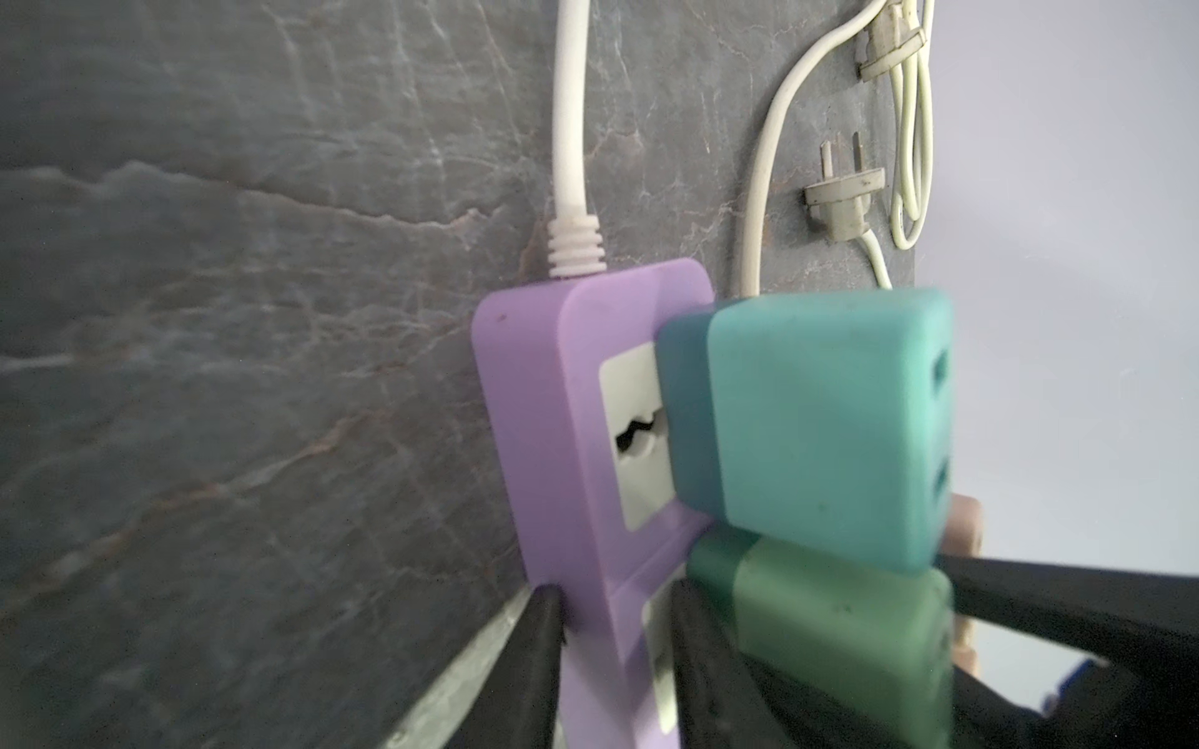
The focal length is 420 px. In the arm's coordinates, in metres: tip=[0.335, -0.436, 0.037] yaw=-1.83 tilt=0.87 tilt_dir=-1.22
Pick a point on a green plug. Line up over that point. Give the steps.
Green plug: at (837, 623)
Going straight down, the gripper lands at: (603, 611)
Offset right in the picture ≈ 0.014 m
Offset up in the picture ≈ 0.009 m (measured parallel to the ground, though from here the point appears below the landing spot)
Picture right, in the arm's axes = (cos(yaw), sin(yaw)) = (cos(-1.83), sin(-1.83)) = (-0.256, -0.967)
Picture up, in the arm's axes = (-sin(yaw), cos(yaw)) = (0.967, -0.256)
Move = offset right * picture right + offset up * picture up = 0.014 * (-0.256, -0.967) + 0.009 * (0.967, -0.256) = (0.005, -0.016) m
Goal = tip + move = (0.335, -0.436) + (0.005, -0.016) = (0.340, -0.452) m
Distance to move = sqrt(0.005^2 + (-0.016)^2) = 0.017 m
Lined up before the move (within 0.02 m)? 0.017 < 0.02, so yes
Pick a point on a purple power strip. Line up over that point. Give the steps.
Purple power strip: at (551, 416)
Going straight down, the gripper lands at: (603, 611)
Offset right in the picture ≈ -0.018 m
Offset up in the picture ≈ 0.042 m
Picture right, in the arm's axes = (cos(yaw), sin(yaw)) = (cos(-1.83), sin(-1.83)) = (-0.256, -0.967)
Picture up, in the arm's axes = (-sin(yaw), cos(yaw)) = (0.967, -0.256)
Move = offset right * picture right + offset up * picture up = -0.018 * (-0.256, -0.967) + 0.042 * (0.967, -0.256) = (0.045, 0.007) m
Goal = tip + move = (0.335, -0.436) + (0.045, 0.007) = (0.380, -0.429) m
Distance to move = sqrt(0.045^2 + 0.007^2) = 0.046 m
Lined up before the move (within 0.02 m)? 0.046 >= 0.02, so no
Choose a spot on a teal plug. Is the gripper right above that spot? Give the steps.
Teal plug: at (825, 422)
Going straight down, the gripper lands at: (603, 611)
Offset right in the picture ≈ 0.004 m
Offset up in the picture ≈ 0.043 m
Picture right, in the arm's axes = (cos(yaw), sin(yaw)) = (cos(-1.83), sin(-1.83)) = (-0.256, -0.967)
Picture up, in the arm's axes = (-sin(yaw), cos(yaw)) = (0.967, -0.256)
Move = offset right * picture right + offset up * picture up = 0.004 * (-0.256, -0.967) + 0.043 * (0.967, -0.256) = (0.041, -0.015) m
Goal = tip + move = (0.335, -0.436) + (0.041, -0.015) = (0.376, -0.451) m
Distance to move = sqrt(0.041^2 + (-0.015)^2) = 0.044 m
Lined up (within 0.02 m)? 0.044 >= 0.02, so no
